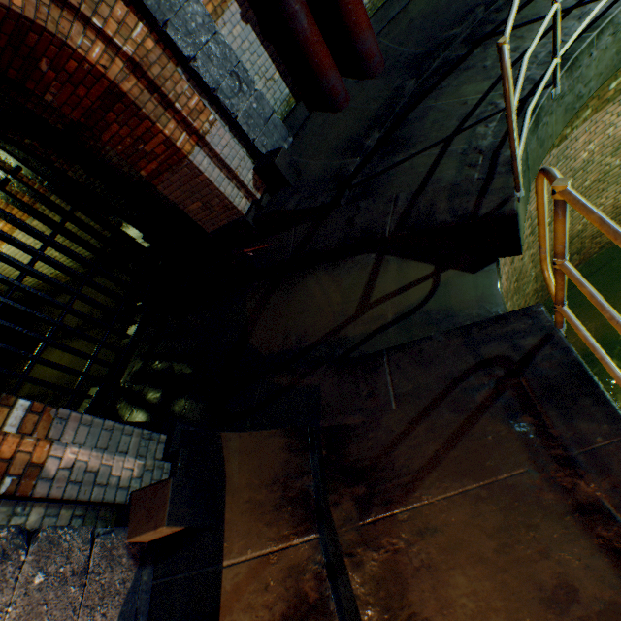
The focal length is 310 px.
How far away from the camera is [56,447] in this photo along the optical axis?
225 cm

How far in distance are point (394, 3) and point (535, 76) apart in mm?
3386

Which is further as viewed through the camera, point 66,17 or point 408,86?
point 408,86

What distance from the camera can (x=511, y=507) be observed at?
5.83ft

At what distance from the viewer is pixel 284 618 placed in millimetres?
2006

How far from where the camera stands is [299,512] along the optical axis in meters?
2.31

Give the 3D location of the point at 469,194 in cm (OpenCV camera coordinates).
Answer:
(160, -117, 314)

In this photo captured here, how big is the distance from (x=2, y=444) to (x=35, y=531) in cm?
59

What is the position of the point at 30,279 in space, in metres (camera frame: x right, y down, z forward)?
(-8.22, -0.90, 9.12)

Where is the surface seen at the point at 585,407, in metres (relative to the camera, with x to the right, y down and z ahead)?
(1.61, 0.57, 1.82)

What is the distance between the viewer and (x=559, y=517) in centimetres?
166

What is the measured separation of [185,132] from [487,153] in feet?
11.9

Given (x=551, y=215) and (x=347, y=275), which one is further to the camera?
(x=551, y=215)

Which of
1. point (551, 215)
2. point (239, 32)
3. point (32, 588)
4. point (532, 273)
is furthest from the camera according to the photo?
point (532, 273)

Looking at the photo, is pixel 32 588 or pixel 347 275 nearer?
pixel 32 588

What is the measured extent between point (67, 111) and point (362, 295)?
4132mm

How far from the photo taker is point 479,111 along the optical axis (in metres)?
3.63

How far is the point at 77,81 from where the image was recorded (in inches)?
134

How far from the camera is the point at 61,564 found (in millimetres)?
1939

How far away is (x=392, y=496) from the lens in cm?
214

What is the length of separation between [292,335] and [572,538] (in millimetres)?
2812

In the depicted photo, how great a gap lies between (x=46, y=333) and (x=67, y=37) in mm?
9222

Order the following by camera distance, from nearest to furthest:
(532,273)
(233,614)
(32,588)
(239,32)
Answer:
(32,588)
(233,614)
(239,32)
(532,273)
